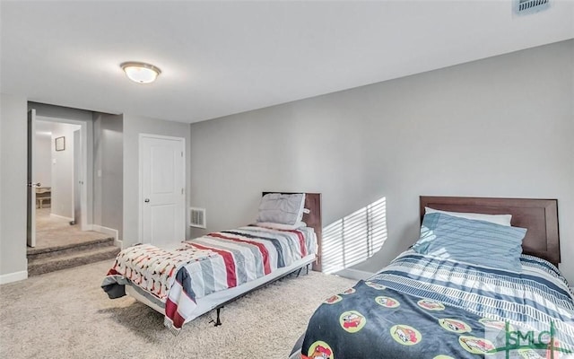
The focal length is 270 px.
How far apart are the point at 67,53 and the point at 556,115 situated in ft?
13.8

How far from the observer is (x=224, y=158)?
4812 mm

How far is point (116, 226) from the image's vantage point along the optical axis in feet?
15.1

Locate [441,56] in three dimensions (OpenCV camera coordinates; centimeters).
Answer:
(143, -114, 252)

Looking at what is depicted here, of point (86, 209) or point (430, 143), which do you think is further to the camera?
point (86, 209)

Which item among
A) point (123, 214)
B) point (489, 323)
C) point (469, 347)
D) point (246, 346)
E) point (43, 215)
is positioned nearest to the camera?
point (469, 347)

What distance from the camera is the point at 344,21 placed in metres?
1.93

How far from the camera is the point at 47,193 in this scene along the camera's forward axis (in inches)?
335

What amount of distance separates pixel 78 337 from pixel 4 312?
110cm

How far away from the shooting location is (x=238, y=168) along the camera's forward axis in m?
4.62

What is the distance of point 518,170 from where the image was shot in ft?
8.03

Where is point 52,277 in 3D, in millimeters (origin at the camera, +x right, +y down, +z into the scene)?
(-3032, 1270, 3525)

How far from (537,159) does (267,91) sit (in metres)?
2.83

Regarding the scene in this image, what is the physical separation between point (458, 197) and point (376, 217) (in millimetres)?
866

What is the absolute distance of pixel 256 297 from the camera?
2.89 metres

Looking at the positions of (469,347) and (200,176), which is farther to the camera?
(200,176)

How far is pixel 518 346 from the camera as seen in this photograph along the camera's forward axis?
103 centimetres

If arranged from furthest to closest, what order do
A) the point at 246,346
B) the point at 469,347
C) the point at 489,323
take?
the point at 246,346, the point at 489,323, the point at 469,347

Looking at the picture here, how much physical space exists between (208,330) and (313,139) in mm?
2536

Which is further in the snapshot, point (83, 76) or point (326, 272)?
point (326, 272)

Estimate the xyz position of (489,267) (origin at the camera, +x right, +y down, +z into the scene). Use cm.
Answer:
(149, 64, 201)

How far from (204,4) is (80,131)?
4778 mm

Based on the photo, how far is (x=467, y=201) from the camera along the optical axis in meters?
2.65
